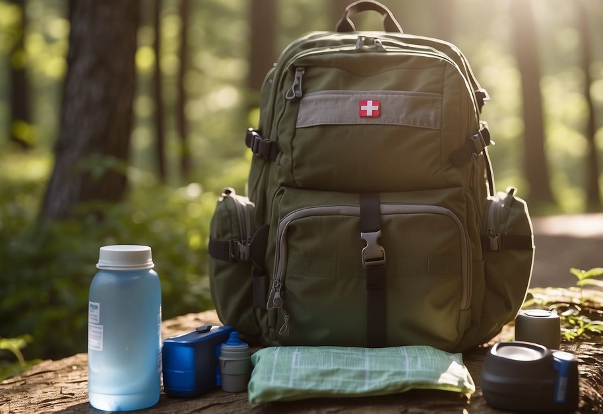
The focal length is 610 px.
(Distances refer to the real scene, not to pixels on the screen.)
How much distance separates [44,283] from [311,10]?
15.2 metres

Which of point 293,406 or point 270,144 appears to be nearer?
point 293,406

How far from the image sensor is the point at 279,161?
243cm

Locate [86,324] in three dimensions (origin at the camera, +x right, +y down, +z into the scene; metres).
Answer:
(-1.35, 0.74, 3.87)

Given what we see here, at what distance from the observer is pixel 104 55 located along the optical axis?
4694 millimetres

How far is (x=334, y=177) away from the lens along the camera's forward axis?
230 centimetres

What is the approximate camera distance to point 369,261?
2.17 meters

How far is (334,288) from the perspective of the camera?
2.23 m

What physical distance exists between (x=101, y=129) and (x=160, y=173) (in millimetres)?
5699

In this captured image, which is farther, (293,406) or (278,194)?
(278,194)

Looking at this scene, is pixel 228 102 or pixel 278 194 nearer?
pixel 278 194

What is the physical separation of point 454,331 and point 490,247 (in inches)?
14.6

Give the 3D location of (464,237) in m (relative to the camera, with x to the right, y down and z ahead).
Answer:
(0.60, 0.11, 2.25)

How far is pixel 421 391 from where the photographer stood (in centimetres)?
199

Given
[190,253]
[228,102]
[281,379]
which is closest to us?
[281,379]

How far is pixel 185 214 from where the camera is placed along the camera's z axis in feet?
16.9

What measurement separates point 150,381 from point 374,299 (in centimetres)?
82

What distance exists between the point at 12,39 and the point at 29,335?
5133 mm

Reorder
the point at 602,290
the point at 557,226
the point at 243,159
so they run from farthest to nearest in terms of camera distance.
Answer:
1. the point at 557,226
2. the point at 243,159
3. the point at 602,290

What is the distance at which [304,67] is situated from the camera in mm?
2415

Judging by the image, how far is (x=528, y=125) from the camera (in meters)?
11.6

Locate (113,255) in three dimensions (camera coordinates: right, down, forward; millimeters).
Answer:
(-576, 150, 1880)

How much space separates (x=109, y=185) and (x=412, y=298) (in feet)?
10.6
